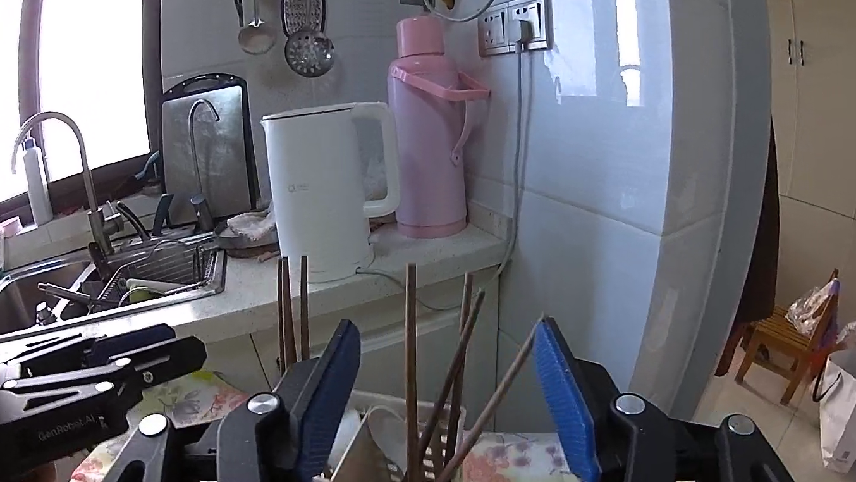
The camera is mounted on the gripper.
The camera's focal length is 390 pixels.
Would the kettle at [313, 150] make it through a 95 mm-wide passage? No
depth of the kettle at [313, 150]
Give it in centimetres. Close to 49.8 cm.
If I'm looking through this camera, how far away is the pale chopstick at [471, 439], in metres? It's about 0.225 m away.
